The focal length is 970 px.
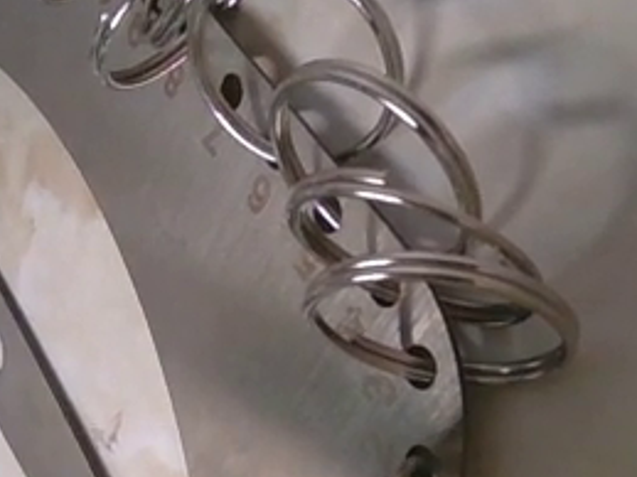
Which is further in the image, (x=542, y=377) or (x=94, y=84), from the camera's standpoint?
(x=94, y=84)

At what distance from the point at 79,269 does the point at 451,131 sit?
6.9 centimetres

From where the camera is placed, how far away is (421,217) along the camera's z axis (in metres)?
0.092

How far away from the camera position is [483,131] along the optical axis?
0.290 feet

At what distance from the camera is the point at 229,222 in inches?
4.40

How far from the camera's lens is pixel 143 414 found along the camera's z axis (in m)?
0.129

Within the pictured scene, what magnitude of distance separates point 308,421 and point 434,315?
2.3 centimetres

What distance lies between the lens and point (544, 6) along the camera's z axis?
8.3 cm

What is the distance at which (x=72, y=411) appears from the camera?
14.3 cm

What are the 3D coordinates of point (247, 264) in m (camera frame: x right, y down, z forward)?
(-0.008, 0.003, 0.110)

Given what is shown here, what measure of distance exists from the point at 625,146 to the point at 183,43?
5.7cm

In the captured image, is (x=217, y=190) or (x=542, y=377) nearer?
(x=542, y=377)

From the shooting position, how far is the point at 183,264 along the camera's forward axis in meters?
0.119

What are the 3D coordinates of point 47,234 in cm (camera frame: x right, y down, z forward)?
(-4.0, 0.0, 14.5)

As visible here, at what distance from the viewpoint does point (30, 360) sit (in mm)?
150

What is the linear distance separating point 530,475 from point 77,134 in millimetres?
80
